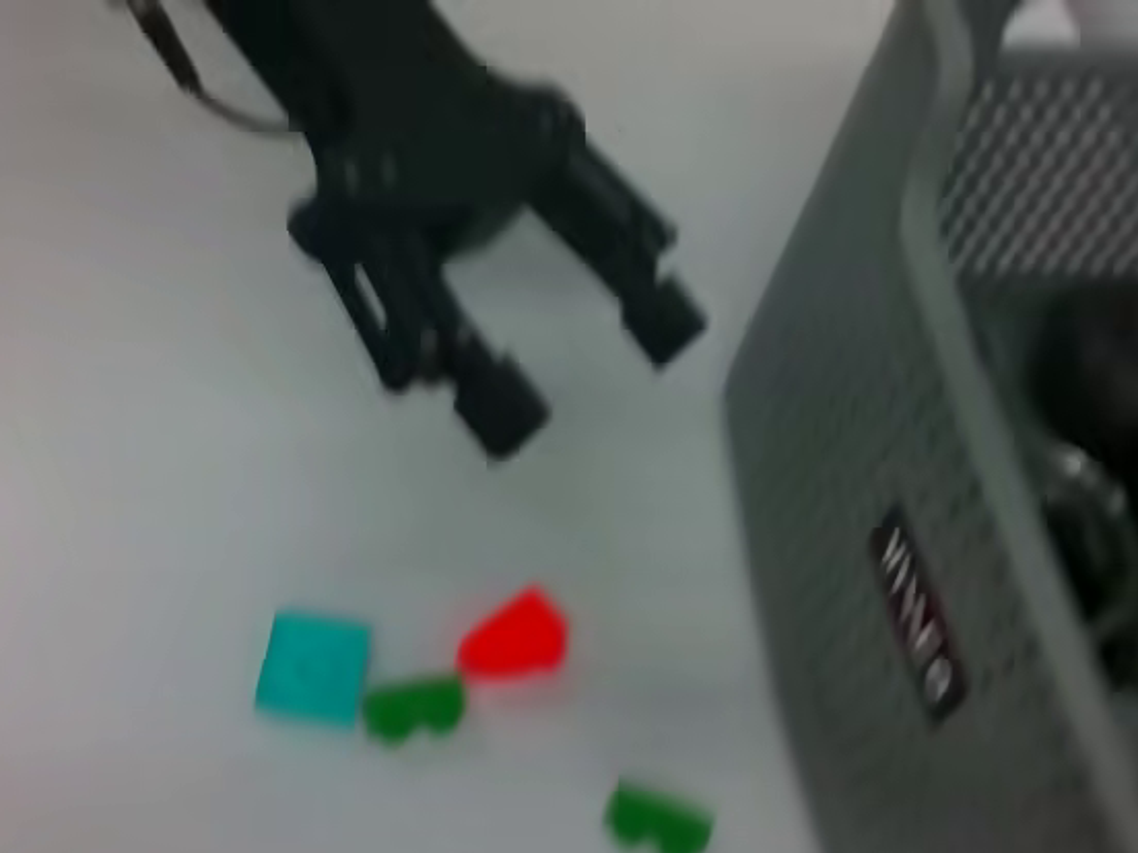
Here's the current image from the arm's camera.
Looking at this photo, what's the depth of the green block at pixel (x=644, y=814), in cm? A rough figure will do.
39 cm

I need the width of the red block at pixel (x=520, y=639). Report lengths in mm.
26 mm

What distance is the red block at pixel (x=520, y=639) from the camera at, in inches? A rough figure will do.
16 in

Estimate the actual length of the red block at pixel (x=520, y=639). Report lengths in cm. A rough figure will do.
4 cm

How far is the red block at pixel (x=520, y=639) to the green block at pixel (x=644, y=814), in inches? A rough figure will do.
3 in

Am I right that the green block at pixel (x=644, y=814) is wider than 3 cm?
No

